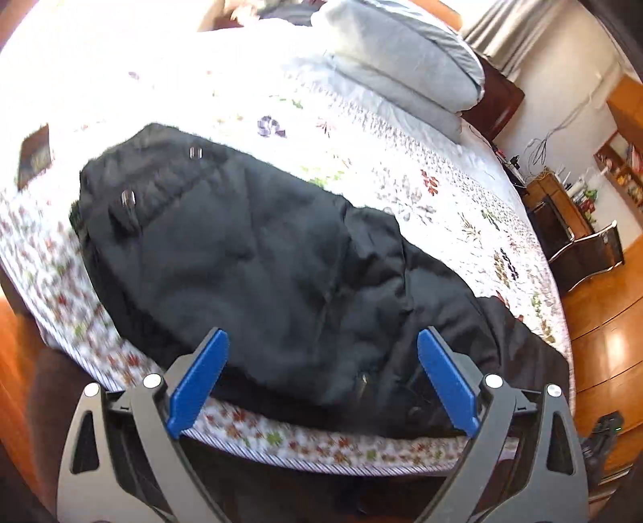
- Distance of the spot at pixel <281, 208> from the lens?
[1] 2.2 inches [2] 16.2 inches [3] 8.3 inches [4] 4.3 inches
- 3
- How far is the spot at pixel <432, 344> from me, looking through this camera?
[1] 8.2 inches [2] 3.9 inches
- 2
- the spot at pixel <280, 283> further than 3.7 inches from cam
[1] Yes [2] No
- 1
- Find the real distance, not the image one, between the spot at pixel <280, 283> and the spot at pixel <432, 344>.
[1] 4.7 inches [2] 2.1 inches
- 1
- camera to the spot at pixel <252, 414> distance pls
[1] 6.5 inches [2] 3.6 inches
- 1
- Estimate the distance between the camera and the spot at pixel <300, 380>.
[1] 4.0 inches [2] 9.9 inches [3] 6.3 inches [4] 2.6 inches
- 3
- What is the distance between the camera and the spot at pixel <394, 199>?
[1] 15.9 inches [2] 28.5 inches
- 1
